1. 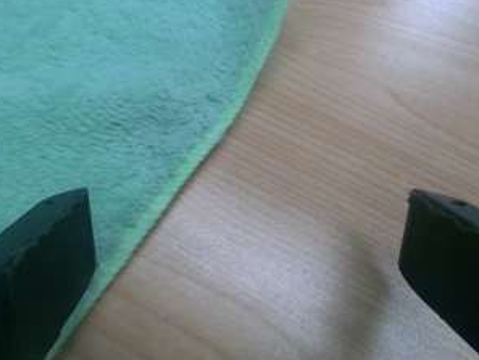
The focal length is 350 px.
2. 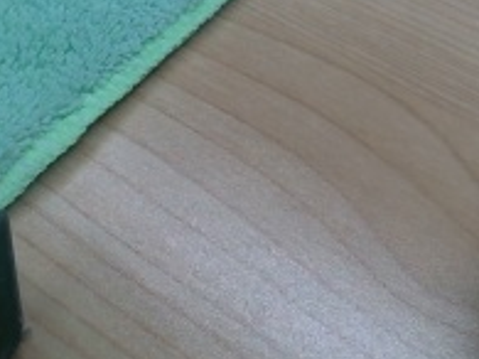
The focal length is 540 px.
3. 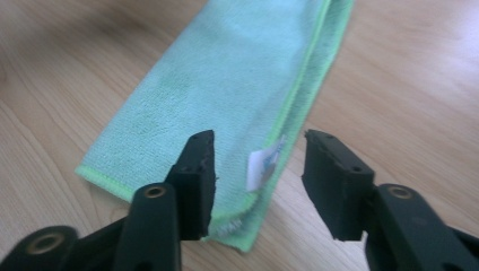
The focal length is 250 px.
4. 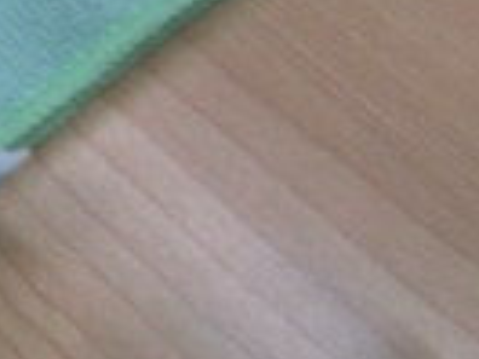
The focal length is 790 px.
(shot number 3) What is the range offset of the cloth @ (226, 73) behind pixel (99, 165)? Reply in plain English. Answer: That's about 3.1 cm.
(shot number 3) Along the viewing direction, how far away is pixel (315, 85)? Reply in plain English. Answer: It's 19.5 cm away.
